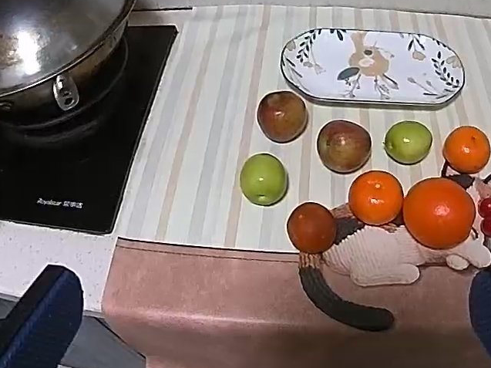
Of the two objects the dark red fruit at pixel <311, 226> and the empty oval patterned plate at pixel <433, 91>, which is shorter lengthwise in real life?
the dark red fruit
quick one: does the empty oval patterned plate at pixel <433, 91> move right or left to get to the dark red fruit at pixel <311, 226>?
left
If the robot picked up the dark red fruit at pixel <311, 226> and carried it over to the empty oval patterned plate at pixel <433, 91>, would it move up or down in the image?
up
